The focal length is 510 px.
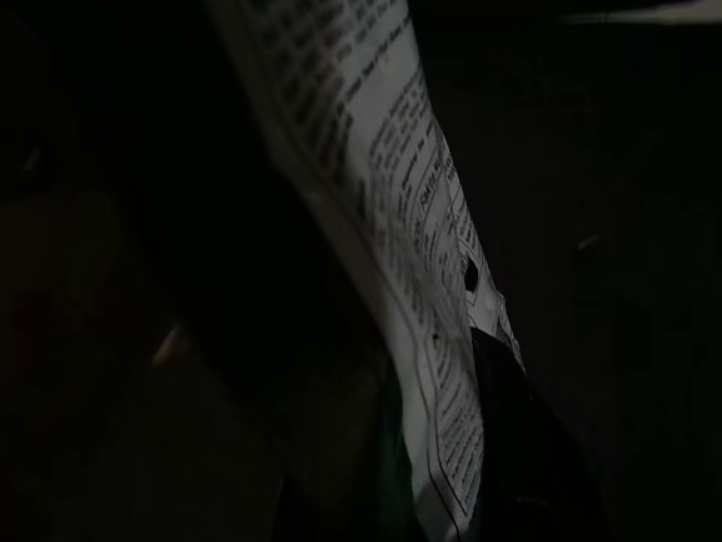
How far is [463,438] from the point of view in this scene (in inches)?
2.56

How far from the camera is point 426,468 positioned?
0.199ft

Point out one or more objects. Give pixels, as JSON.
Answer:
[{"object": "printed package", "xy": [411, 284]}]

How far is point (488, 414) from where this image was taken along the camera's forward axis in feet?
0.234

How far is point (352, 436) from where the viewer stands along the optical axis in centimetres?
5.9

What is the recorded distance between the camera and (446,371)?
6.3 cm

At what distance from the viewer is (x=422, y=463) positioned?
6.0 centimetres

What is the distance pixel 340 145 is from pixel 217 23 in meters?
0.017

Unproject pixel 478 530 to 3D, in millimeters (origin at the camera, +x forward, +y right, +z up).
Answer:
(67, 16, -34)

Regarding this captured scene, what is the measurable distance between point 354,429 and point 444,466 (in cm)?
1.3

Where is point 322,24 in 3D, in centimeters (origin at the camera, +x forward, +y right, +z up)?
(5.3, -0.4, 2.6)

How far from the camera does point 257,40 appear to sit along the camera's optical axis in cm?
4.7

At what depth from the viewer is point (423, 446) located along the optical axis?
0.197ft
